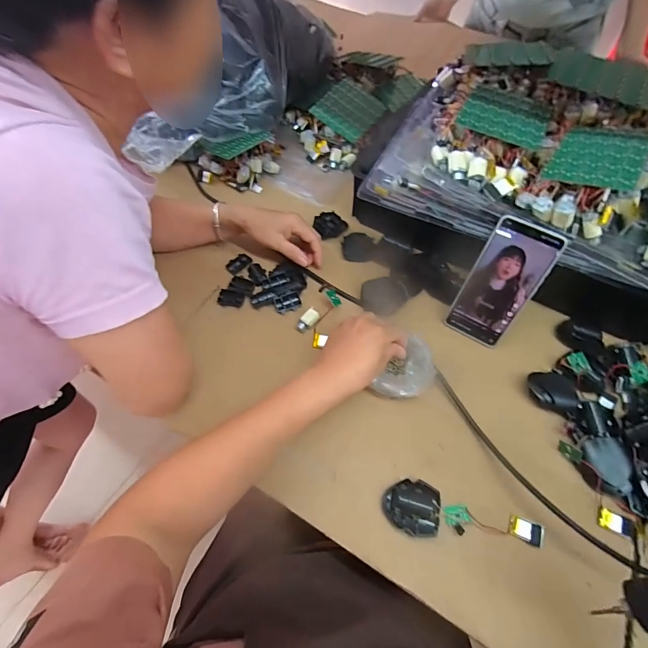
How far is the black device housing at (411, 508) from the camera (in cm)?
38.7
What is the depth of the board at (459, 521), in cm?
38.8
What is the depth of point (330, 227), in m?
0.612
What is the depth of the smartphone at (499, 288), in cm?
46.4
